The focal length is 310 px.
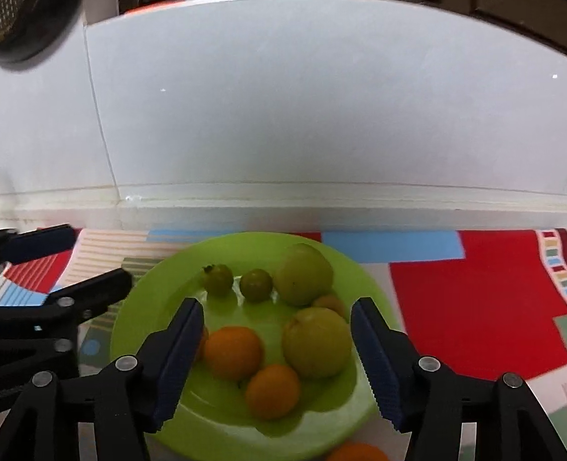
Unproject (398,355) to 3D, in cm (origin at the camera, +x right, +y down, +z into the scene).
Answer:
(3.5, 3.8, 8.4)

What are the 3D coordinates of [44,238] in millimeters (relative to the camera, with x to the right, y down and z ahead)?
(-151, 6, 151)

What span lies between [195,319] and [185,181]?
233 mm

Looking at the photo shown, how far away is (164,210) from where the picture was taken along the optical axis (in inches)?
12.44

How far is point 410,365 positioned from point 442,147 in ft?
0.871

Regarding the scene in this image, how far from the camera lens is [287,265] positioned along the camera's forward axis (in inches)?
9.37

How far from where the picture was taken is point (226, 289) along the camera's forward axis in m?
0.257

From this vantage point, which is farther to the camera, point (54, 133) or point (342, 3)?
point (54, 133)

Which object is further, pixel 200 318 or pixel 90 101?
pixel 90 101

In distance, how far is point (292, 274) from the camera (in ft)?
0.770

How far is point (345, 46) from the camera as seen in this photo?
0.225 m

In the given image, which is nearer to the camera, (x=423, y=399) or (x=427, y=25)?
(x=423, y=399)

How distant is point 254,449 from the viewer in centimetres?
14.8

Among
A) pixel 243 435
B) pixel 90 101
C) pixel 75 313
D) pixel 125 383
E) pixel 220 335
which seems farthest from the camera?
pixel 90 101

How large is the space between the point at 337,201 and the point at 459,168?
143 mm

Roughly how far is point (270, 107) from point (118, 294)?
0.668 ft

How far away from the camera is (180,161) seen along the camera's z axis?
29.7cm

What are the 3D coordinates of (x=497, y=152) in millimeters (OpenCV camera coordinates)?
(241, -84, 275)

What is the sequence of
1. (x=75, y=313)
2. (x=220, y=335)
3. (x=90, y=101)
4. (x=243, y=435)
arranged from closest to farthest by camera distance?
(x=75, y=313), (x=243, y=435), (x=220, y=335), (x=90, y=101)

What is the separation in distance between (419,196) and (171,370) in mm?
301

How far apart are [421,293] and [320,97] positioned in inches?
7.90

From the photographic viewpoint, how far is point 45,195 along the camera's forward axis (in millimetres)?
322

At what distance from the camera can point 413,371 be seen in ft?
0.250
